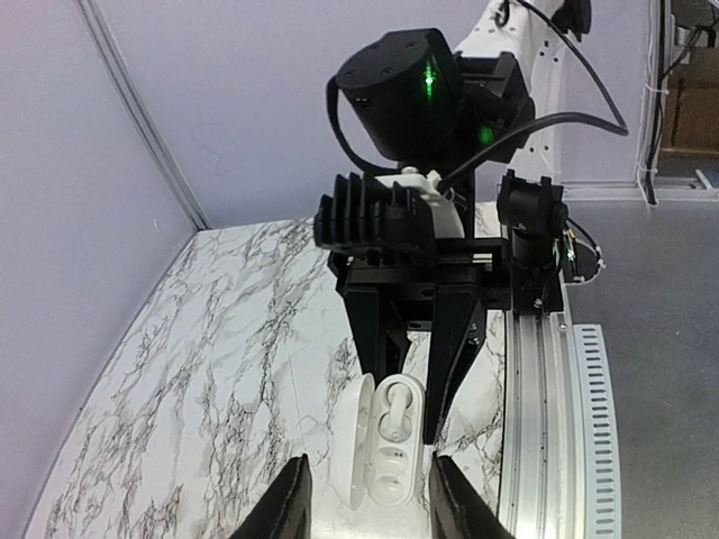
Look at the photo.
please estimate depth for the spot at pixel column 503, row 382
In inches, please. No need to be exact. 16 in
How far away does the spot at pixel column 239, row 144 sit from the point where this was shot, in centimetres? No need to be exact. 75 cm
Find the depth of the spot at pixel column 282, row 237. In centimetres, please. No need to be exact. 75 cm
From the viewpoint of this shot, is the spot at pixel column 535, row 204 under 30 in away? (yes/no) yes
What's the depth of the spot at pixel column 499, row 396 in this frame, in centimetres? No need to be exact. 39 cm
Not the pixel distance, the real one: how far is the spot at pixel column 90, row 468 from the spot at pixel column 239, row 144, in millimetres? 688 mm
